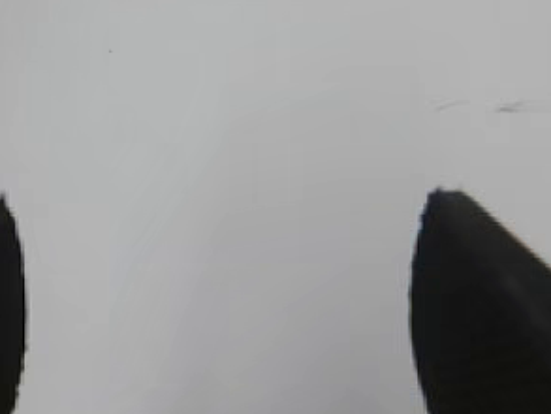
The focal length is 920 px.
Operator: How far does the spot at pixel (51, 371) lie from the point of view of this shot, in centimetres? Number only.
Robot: 32.3
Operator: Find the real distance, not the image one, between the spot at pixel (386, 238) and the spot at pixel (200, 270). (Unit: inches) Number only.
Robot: 2.8
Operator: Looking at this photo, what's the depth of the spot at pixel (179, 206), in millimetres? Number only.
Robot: 356
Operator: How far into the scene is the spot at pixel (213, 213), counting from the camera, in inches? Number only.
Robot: 14.0
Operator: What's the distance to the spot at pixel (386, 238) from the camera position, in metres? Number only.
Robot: 0.359
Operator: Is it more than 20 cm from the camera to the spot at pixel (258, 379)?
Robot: Yes
